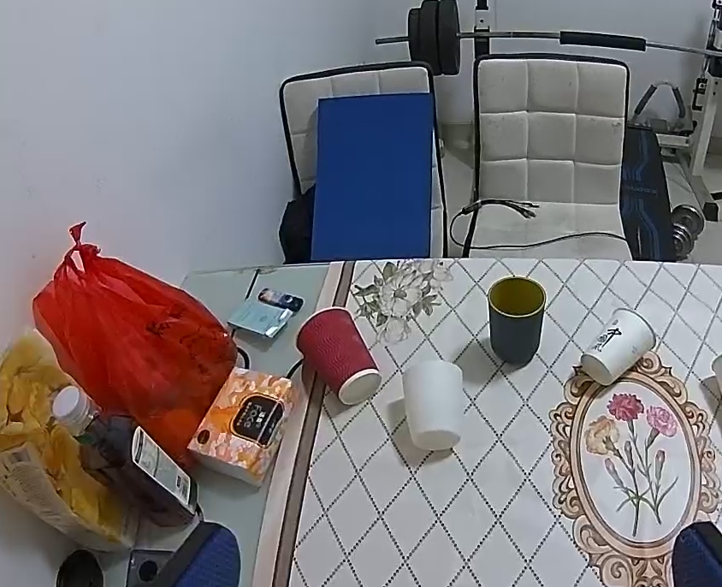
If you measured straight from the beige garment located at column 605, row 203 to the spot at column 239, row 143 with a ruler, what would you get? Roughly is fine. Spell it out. Not visible.
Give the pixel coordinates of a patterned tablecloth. column 494, row 560
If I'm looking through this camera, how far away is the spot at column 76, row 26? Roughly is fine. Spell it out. Sixty-four centimetres.
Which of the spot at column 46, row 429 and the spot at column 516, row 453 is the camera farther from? The spot at column 516, row 453.
